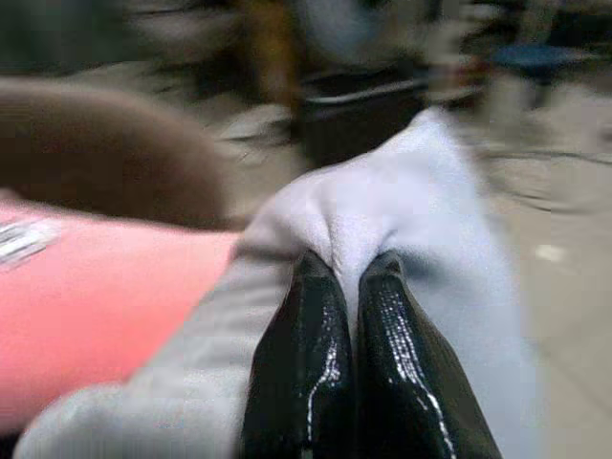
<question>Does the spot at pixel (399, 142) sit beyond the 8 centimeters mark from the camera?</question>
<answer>Yep.</answer>
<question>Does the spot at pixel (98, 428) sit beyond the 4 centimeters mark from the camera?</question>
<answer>Yep.</answer>
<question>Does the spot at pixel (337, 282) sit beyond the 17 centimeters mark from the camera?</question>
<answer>Nope.</answer>
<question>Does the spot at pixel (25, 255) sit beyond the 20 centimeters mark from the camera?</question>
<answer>Yep.</answer>
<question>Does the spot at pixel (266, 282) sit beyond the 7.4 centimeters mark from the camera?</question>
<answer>Yep.</answer>
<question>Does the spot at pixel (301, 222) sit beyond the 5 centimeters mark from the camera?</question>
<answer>Yep.</answer>
